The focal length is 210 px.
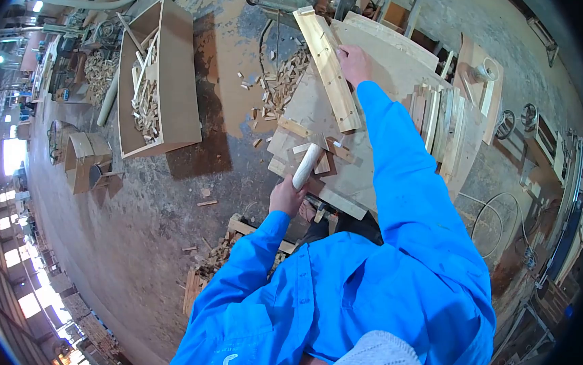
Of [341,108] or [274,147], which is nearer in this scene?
[341,108]

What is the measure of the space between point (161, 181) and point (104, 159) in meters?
1.077

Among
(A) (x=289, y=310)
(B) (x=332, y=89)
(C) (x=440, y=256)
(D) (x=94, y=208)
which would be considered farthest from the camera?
(D) (x=94, y=208)

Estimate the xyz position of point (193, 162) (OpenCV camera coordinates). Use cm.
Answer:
(-81.7, -16.8, 161.6)

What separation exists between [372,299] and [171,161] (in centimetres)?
192.8

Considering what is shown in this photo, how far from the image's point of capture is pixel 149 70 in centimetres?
122.4

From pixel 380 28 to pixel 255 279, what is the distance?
0.801m

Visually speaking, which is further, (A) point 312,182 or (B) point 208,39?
(B) point 208,39

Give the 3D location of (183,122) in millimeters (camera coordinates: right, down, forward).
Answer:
(-846, -468, 1442)

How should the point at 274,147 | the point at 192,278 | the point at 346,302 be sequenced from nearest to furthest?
1. the point at 346,302
2. the point at 274,147
3. the point at 192,278

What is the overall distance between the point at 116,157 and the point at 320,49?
2542 millimetres

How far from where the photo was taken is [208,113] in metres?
1.526

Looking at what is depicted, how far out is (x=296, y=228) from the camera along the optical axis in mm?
1532

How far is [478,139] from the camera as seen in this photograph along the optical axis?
0.472 m

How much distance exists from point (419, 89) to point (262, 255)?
2.042 feet

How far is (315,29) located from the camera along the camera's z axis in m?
0.506

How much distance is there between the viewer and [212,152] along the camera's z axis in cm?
156.4

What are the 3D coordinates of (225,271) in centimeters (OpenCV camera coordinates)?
(-13.5, 18.9, 39.6)

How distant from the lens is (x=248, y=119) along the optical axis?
1.465 metres

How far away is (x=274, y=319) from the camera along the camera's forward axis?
24.3 cm

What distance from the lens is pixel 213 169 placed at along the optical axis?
1.573 m

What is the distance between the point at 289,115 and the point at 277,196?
0.237 meters
